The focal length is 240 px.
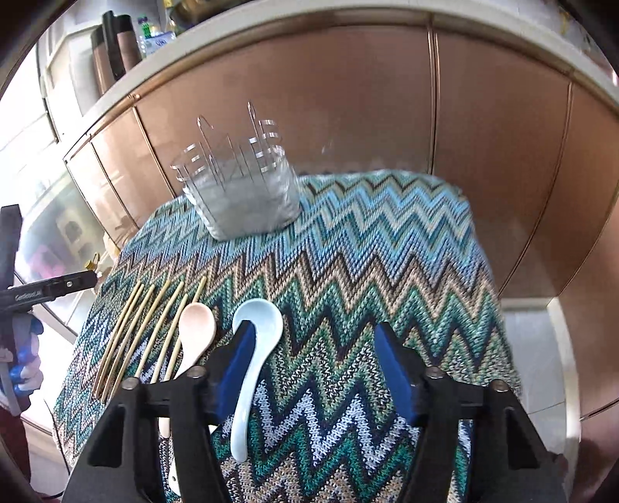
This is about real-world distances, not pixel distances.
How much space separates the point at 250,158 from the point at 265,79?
0.172 metres

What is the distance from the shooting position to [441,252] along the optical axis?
238 mm

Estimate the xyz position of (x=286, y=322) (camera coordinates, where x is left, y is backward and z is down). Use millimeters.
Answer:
(28, -226, 57)

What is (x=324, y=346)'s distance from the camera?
0.203m

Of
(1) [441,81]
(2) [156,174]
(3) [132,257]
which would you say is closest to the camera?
(1) [441,81]

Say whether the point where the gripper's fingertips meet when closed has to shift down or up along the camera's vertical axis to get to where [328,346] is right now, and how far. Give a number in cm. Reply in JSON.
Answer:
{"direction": "down", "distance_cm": 3.6}

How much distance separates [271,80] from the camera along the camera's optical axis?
0.285 m

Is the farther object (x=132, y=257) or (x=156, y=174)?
(x=156, y=174)

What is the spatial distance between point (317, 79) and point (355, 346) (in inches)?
14.00

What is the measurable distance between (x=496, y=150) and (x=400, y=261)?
0.295 m

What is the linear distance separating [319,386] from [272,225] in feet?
0.686

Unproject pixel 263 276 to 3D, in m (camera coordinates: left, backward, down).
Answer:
(0.059, -0.268, 0.014)

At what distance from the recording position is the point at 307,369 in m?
0.191

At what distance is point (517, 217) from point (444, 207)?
0.278 m

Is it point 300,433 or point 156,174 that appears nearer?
point 300,433

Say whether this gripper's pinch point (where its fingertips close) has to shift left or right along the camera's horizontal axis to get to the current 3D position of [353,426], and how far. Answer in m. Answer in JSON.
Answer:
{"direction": "right", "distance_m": 0.029}

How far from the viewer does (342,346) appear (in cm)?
20.0

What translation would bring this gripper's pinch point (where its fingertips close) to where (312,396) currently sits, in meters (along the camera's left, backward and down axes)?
(0.003, -0.045, 0.072)

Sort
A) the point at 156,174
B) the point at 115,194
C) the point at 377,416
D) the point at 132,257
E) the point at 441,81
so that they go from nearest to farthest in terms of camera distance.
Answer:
the point at 377,416 < the point at 441,81 < the point at 132,257 < the point at 156,174 < the point at 115,194

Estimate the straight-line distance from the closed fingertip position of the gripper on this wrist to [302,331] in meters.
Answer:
0.092

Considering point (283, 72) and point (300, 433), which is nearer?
point (300, 433)

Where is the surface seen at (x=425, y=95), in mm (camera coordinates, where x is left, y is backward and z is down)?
(-165, -261, -250)

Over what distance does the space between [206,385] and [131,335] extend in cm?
27.6

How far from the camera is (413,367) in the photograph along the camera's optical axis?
79 millimetres

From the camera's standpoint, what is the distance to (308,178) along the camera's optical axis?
1.295ft

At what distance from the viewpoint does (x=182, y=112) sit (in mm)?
334

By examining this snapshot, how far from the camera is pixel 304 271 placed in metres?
0.261
